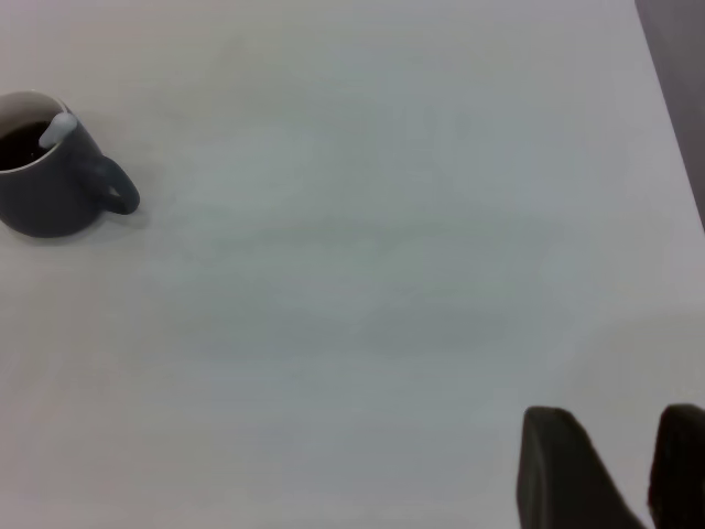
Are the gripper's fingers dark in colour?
Yes, the gripper's fingers are black.
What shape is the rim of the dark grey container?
The rim is round.
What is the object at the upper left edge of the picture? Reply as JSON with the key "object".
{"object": "mug"}
Of the spot at pixel column 133, row 151 and the spot at pixel column 397, row 506, is the latter farther from the camera? (yes/no)
no
I want the one farther from the camera, the spot at pixel column 184, row 105 or the cup at column 50, row 200.
the spot at pixel column 184, row 105
Is the separation between the spot at pixel column 282, row 88 and the camera under 140 centimetres? (yes/no)
yes
Give me the direct distance from the spot at pixel column 624, row 463 to the cup at column 50, row 200.
46 centimetres
